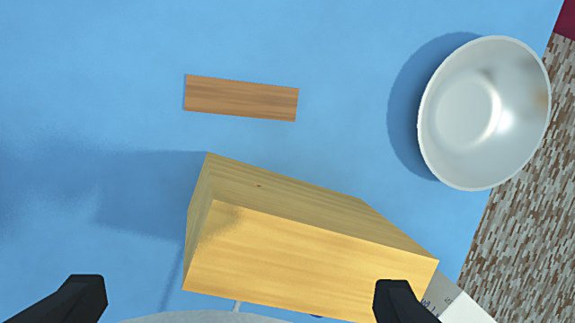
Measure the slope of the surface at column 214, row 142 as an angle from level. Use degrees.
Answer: 0
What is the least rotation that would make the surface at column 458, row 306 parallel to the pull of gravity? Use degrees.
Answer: 89
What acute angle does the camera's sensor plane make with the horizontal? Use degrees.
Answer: 19
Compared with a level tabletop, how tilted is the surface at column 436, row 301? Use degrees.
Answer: 90
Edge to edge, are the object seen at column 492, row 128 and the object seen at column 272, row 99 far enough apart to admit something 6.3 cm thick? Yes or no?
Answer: yes
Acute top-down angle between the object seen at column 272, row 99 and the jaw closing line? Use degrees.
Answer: 5
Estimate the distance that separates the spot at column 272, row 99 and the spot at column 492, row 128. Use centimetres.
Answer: 20.8
